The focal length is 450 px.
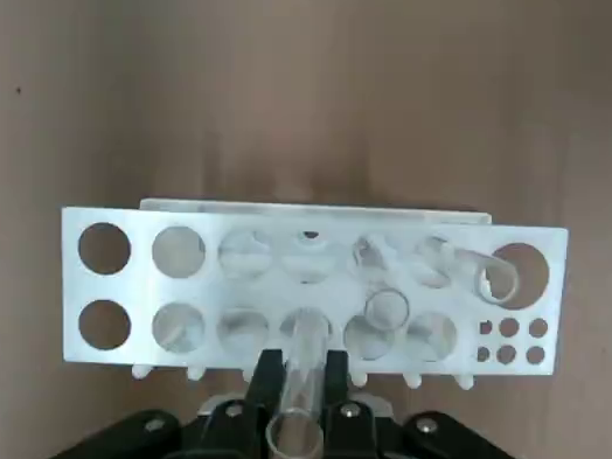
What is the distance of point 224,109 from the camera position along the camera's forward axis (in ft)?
0.936

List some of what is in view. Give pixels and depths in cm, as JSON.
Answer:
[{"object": "rack", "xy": [119, 292], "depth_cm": 20.1}, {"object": "test tube", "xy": [294, 402], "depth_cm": 12.7}]

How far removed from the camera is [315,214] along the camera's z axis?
0.281m

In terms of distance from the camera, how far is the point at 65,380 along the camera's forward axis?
30.7cm

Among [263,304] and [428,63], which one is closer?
[263,304]

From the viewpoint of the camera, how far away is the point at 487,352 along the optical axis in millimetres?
202

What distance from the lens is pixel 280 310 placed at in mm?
199

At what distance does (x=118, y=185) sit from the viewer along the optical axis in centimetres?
29.2

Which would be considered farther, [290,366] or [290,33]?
[290,33]

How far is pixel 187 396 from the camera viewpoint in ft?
1.005

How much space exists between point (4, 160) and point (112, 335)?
13.0 centimetres

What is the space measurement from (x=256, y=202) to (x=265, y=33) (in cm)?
10.5

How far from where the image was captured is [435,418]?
102mm

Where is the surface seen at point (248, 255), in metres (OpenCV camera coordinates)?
(-0.025, 0.011, 0.201)

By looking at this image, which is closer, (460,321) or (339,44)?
(460,321)

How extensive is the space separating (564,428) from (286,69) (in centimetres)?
30.6

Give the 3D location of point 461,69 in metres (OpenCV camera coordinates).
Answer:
(0.098, -0.101, 0.279)

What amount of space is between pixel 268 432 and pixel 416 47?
244 mm
